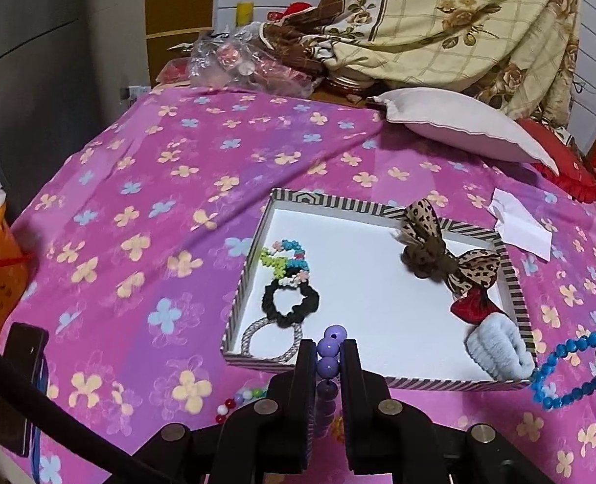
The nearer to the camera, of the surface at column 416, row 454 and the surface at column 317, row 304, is the surface at column 416, row 454.
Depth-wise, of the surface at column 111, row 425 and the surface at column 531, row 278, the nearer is the surface at column 111, row 425.
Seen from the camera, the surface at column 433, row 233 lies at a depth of 35.1 cm.
